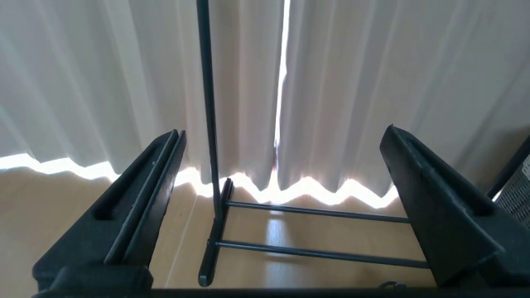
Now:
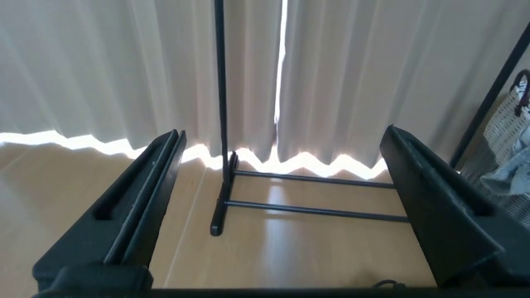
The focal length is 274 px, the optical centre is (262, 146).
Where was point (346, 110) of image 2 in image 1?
[357, 134]
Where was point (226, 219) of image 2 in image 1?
[217, 265]
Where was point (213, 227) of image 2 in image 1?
[201, 276]
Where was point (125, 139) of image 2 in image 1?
[107, 162]
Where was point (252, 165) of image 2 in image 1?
[250, 192]
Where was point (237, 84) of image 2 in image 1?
[230, 104]
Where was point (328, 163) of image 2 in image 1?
[334, 190]
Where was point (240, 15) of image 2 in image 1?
[232, 26]
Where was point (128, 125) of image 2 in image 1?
[109, 146]
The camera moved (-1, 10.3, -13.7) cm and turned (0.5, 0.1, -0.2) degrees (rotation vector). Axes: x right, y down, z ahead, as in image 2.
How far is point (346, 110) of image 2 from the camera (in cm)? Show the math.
In image 1: (357, 134)
Lens distortion: small
Without the rotation = (357, 134) rotated by (-0.5, -0.1, 0.2) degrees = (356, 137)
Shift in y = 137 - 110 = 27 px
Pixels from centre = 137 - 146 = -9 px
Depth = (focal length * move down - pixels from centre * move ahead) / shift = (274 * 10.3 - (-9) * (-13.7)) / 27 = (2822.2 - 123.3) / 27 = 2698.9 / 27 = 100.0 cm
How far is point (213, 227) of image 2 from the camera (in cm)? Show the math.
In image 1: (201, 276)
Lens distortion: small
Without the rotation = (201, 276) rotated by (-0.5, -0.1, 0.2) degrees = (200, 279)
Shift in y = 279 - 227 = 52 px
Pixels from centre = 279 - 146 = 133 px
Depth = (focal length * move down - pixels from centre * move ahead) / shift = (274 * 10.3 - 133 * (-13.7)) / 52 = (2822.2 - (-1822.1)) / 52 = 4644.3 / 52 = 89.3 cm
